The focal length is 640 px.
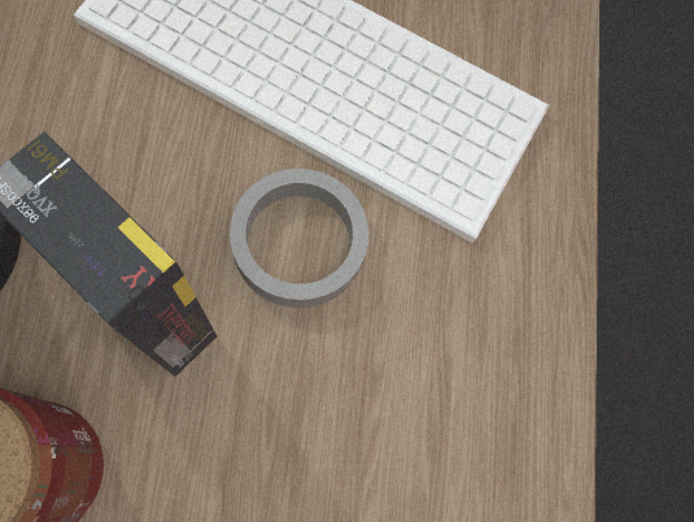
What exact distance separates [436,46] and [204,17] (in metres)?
0.18

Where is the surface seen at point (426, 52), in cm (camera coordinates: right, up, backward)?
(6.2, 16.3, -52.1)

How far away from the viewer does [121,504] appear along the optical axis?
1.359ft

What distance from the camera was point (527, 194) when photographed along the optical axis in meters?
0.51

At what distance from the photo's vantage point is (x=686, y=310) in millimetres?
1344

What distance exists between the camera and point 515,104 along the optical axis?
20.22 inches

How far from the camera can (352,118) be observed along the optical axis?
497 millimetres

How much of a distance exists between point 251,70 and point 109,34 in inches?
4.54

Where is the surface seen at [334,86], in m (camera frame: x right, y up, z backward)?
(-0.010, 0.134, -0.505)

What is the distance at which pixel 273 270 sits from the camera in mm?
473

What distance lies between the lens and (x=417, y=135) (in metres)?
0.50

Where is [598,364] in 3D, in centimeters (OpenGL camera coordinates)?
(50.0, -20.6, -129.3)

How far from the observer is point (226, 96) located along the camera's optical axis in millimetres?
498

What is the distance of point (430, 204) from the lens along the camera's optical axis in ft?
1.59
